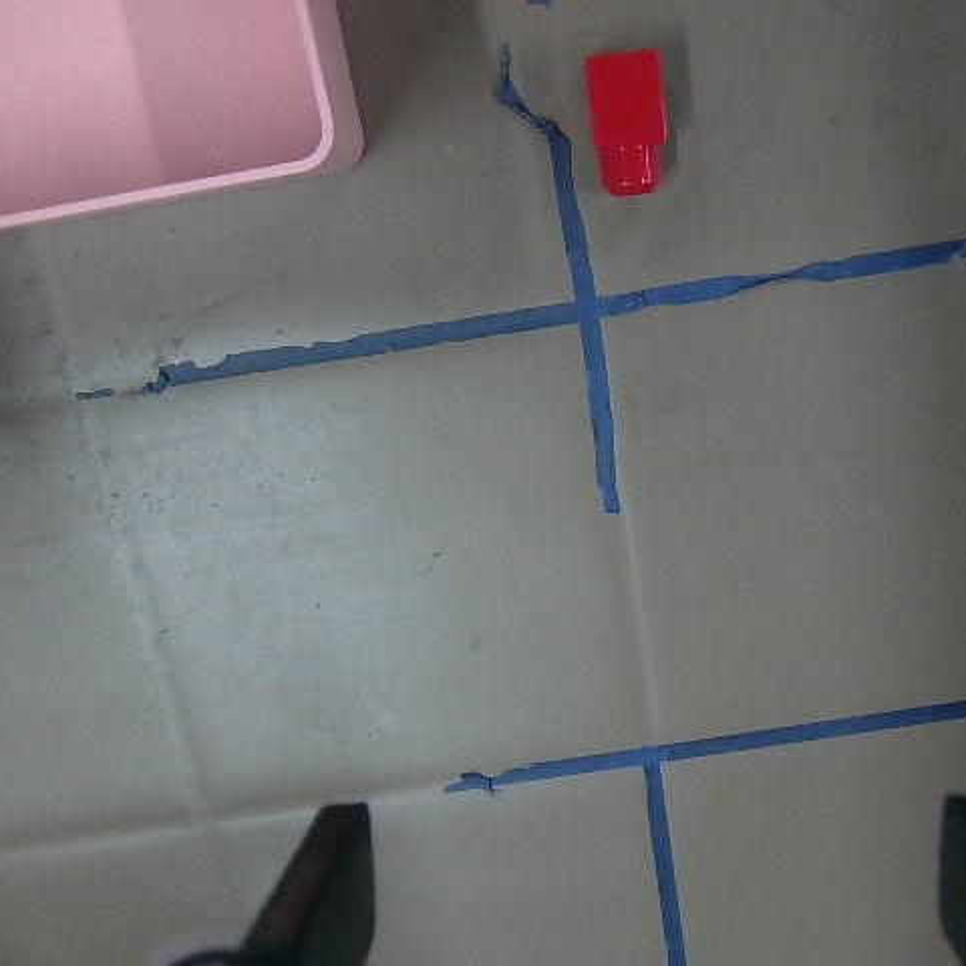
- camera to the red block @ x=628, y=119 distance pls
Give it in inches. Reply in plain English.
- The red block @ x=628, y=119 sits about 15.8 in away.
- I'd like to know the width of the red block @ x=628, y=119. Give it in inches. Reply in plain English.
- I'd say 1.3 in.
